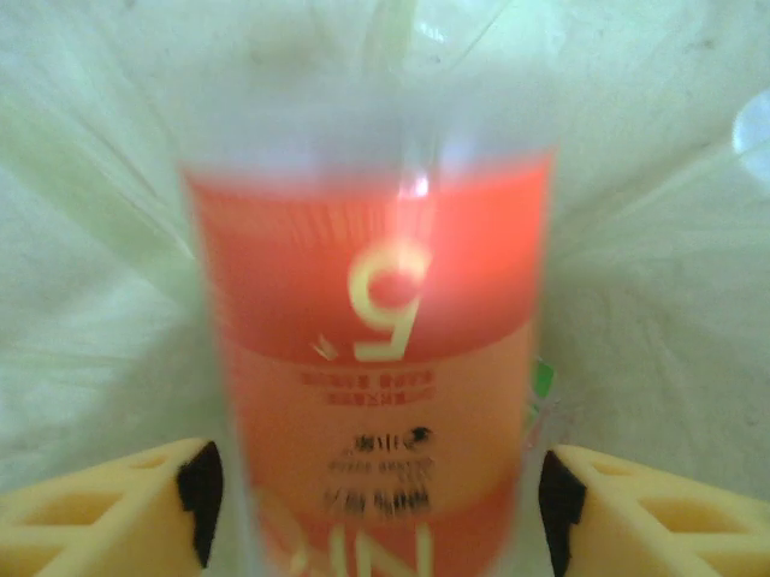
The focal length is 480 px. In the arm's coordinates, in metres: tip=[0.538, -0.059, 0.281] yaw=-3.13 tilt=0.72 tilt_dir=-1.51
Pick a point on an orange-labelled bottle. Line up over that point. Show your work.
Orange-labelled bottle: pixel (374, 362)
Going straight down, the gripper lands at: (381, 465)
Error right in the image ~ 0.000 m
Error up in the image ~ 0.017 m
Image right, in the arm's axes = (cos(yaw), sin(yaw)) = (cos(-3.13), sin(-3.13)) = (-1.000, -0.012)
Image up, in the arm's axes = (-sin(yaw), cos(yaw)) = (0.012, -1.000)
Move = error right * image right + error up * image up = 0.000 * (-1.000, -0.012) + 0.017 * (0.012, -1.000) = (0.000, -0.017) m
New position = tip + move = (0.538, -0.059) + (0.000, -0.017) = (0.538, -0.076) m
Length of the move = sqrt(0.000**2 + (-0.017)**2) = 0.017 m
Already lined up (within 0.02 m)? 0.017 < 0.02, so yes
